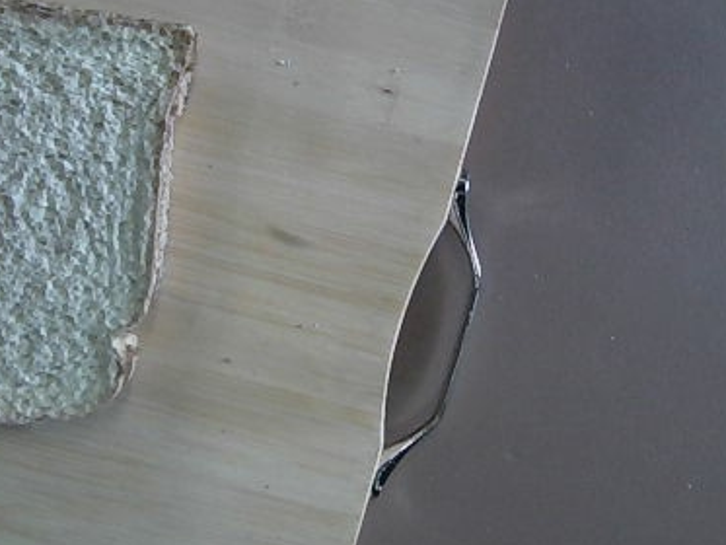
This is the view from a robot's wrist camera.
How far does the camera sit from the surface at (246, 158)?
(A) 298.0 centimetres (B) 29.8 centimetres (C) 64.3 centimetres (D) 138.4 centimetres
(B) 29.8 centimetres
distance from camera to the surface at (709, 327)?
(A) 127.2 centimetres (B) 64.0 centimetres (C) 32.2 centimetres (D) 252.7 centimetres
(C) 32.2 centimetres
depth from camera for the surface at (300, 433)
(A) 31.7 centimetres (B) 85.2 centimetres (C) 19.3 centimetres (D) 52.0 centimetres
(A) 31.7 centimetres
